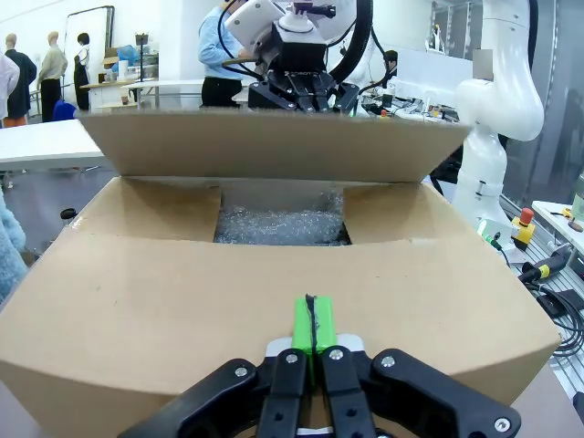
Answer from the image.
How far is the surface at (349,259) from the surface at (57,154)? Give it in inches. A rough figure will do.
Approx. 38 inches.
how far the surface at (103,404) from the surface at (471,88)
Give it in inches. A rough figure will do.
Approx. 31 inches.
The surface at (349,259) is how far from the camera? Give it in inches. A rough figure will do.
Approx. 8 inches.
